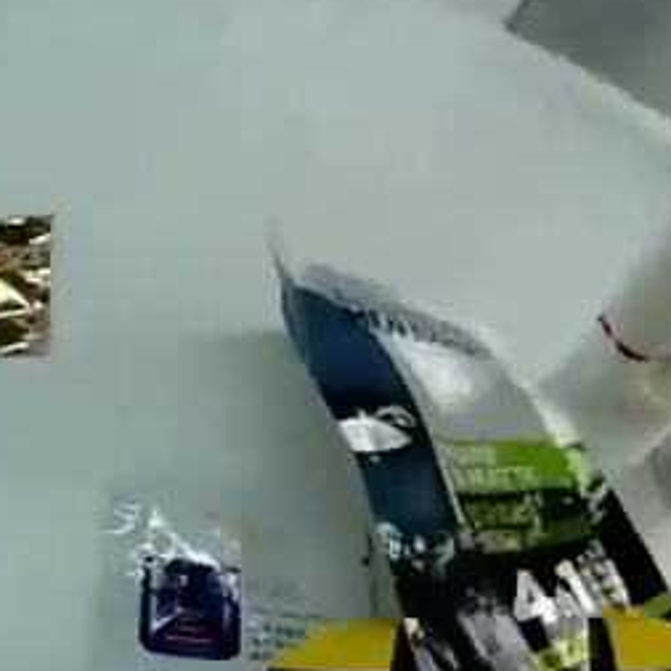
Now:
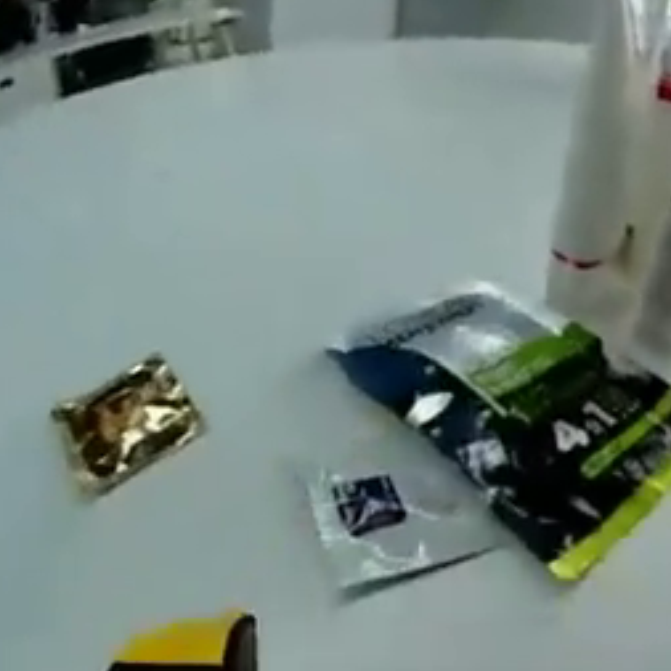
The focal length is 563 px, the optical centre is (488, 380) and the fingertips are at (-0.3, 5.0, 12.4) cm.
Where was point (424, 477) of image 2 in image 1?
[299, 577]
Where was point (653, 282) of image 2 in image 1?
out of view
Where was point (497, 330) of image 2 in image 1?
[486, 392]
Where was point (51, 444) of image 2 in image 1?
out of view
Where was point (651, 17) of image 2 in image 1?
out of view
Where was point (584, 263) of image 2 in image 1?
[630, 352]
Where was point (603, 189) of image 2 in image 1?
out of view
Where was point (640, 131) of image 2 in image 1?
out of view
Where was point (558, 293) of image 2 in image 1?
[575, 374]
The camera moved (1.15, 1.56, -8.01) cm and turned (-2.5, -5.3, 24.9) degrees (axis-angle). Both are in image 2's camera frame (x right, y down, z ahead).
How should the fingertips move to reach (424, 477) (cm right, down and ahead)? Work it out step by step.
Same point in image 1: (299, 577)
Lens distortion: too large to triangulate
Depth by eye ≈ 21.0 cm
Right of the camera = (x − centre x) × depth / focal length = (424 − 488) × 21.0 / 563 = -2.4 cm
Down from the camera = (y − centre y) × depth / focal length = (477 − 380) × 21.0 / 563 = 3.6 cm
From the fingertips = (right, down, depth) − fingertips = (-2.4, 3.6, 21.0) − (-0.3, 5.0, 12.4) = (-2.1, -1.4, 8.6) cm
Would the fingertips close on that exact spot? no
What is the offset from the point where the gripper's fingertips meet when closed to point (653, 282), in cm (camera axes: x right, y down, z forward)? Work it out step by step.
Same point in image 1: out of view, so can't triangulate
Depth by eye ≈ 26.7 cm
Right of the camera ≈ 8.2 cm
Down from the camera ≈ -4.8 cm
From the fingertips = (right, down, depth) − fingertips = (8.2, -4.8, 26.7) − (-0.3, 5.0, 12.4) = (8.5, -9.8, 14.3) cm
Would the fingertips close on that exact spot? no
